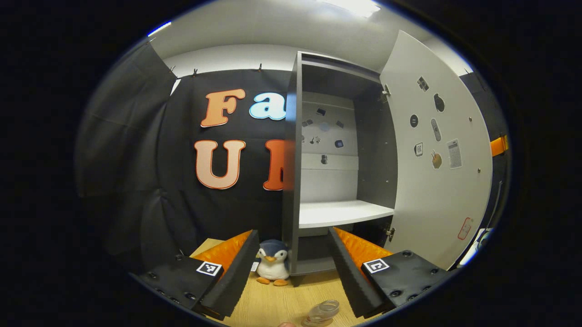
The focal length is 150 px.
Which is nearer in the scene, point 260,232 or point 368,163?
point 368,163

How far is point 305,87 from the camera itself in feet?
2.110

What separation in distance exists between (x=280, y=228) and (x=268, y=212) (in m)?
0.139

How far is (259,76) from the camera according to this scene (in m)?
0.867

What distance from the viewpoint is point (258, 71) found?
2.841 ft

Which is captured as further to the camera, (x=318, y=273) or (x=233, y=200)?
(x=233, y=200)

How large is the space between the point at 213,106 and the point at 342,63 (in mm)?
801

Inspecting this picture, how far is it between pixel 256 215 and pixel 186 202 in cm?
48.1

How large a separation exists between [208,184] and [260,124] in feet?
1.656

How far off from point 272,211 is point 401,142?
73.0 centimetres

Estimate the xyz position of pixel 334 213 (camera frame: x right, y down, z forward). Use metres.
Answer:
(0.147, 0.177, 0.436)

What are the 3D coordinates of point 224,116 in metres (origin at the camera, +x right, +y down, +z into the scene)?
(-0.408, -0.348, 0.794)

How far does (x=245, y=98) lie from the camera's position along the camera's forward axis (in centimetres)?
82.3

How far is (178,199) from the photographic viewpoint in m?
0.723

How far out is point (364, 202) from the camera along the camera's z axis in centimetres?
59.2

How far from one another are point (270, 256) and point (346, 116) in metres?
0.822

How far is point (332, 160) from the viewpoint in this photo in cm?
66.2

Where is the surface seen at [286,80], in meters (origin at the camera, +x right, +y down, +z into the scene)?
(-0.023, -0.705, 0.887)

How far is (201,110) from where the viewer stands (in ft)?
2.516

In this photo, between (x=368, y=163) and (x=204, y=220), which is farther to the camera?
(x=204, y=220)

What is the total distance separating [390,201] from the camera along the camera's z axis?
1.406 ft

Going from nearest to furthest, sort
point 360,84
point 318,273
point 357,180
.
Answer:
point 318,273 < point 360,84 < point 357,180

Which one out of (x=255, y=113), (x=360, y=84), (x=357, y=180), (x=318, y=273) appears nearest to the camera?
(x=318, y=273)
